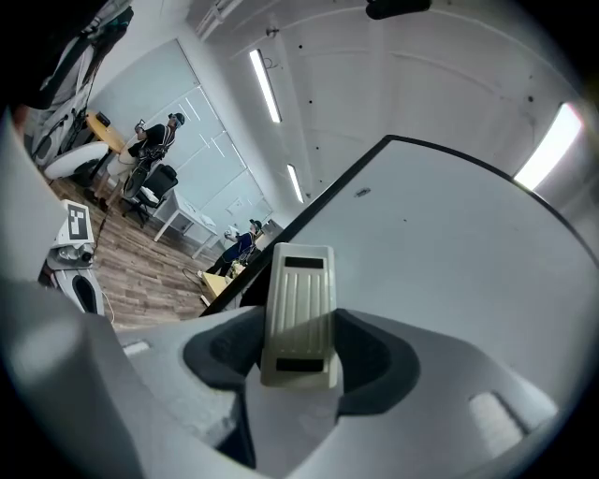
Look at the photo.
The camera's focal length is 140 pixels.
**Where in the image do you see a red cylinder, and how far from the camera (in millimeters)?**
I can't answer that: there isn't a red cylinder in the photo.

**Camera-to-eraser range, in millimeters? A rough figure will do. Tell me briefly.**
93 mm or so.

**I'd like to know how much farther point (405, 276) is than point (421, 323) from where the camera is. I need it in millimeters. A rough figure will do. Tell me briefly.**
Looks like 29 mm.

